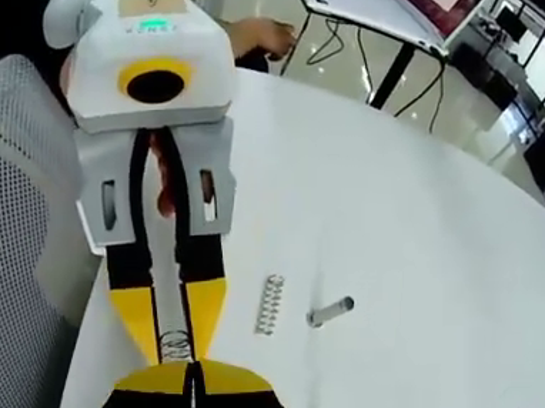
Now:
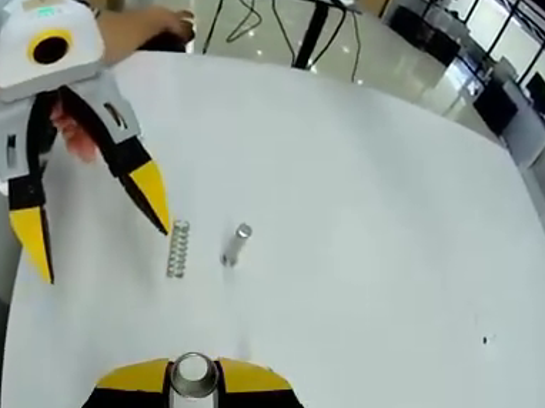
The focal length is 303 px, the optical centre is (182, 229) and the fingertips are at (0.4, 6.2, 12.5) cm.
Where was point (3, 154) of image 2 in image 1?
[98, 208]
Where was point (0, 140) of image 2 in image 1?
[92, 184]
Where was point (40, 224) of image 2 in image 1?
[151, 305]
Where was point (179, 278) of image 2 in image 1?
[267, 336]
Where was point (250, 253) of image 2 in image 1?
[339, 319]
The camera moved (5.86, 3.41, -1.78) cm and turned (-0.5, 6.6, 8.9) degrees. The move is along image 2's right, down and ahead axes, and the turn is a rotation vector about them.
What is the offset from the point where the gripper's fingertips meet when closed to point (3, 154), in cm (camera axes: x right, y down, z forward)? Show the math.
Match in image 1: (98, 208)
Lens distortion: too large to triangulate
Estimated depth ≈ 16.6 cm
Right of the camera ≈ -11.5 cm
Down from the camera ≈ -4.8 cm
From the fingertips = (right, down, depth) - fingertips = (-11.5, -4.8, 16.6) - (0.4, 6.2, 12.5) = (-11.9, -11.0, 4.1) cm
Is that point where the fingertips would close? no
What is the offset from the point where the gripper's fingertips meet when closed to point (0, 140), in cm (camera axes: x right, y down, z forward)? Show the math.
Match in image 1: (92, 184)
Lens distortion: too large to triangulate
Estimated depth ≈ 16.6 cm
Right of the camera ≈ -11.9 cm
Down from the camera ≈ -5.8 cm
From the fingertips = (right, down, depth) - fingertips = (-11.9, -5.8, 16.6) - (0.4, 6.2, 12.5) = (-12.3, -12.0, 4.1) cm
Is that point where the fingertips would close? no
